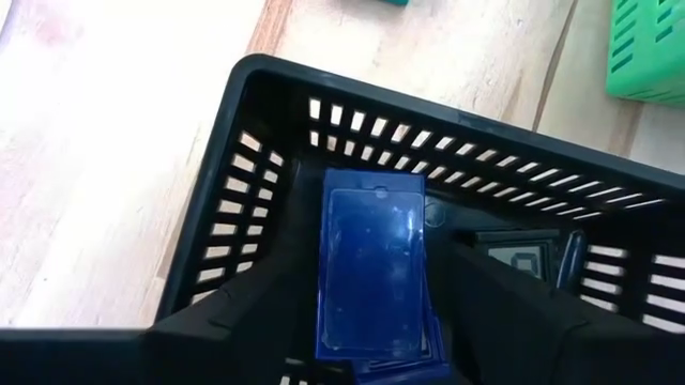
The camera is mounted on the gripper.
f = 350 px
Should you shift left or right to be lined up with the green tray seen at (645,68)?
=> Right.
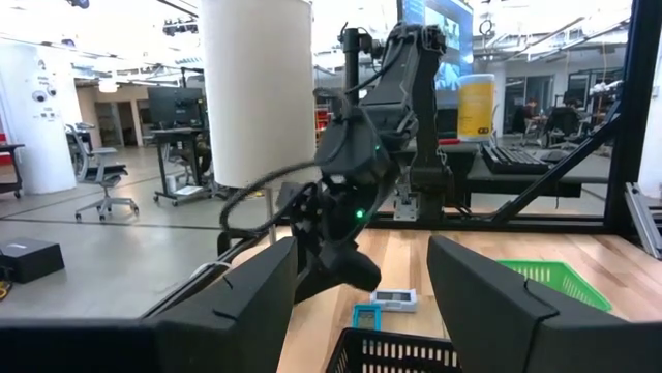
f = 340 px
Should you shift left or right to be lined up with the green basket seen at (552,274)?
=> Right.
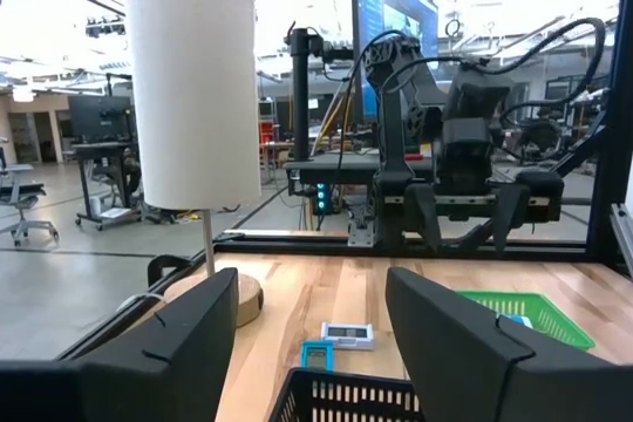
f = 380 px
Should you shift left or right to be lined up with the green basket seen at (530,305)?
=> Right.
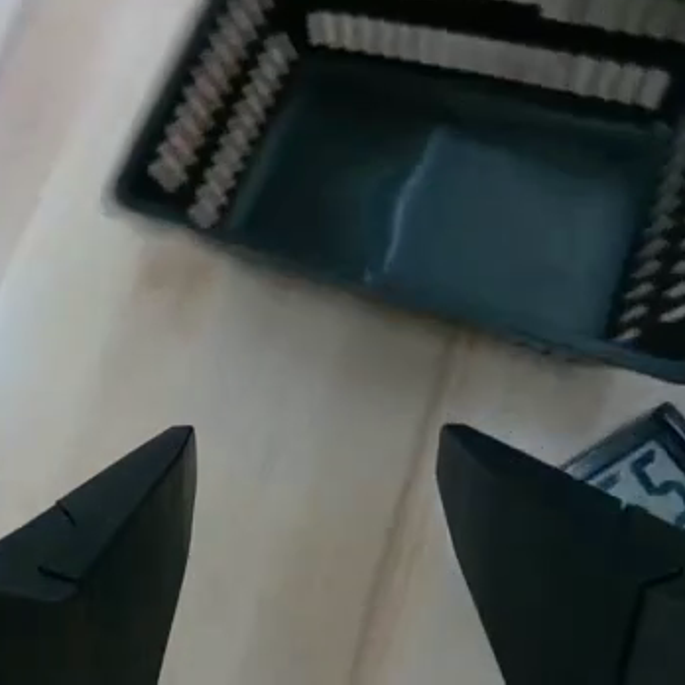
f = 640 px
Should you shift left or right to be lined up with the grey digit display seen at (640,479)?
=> Right.
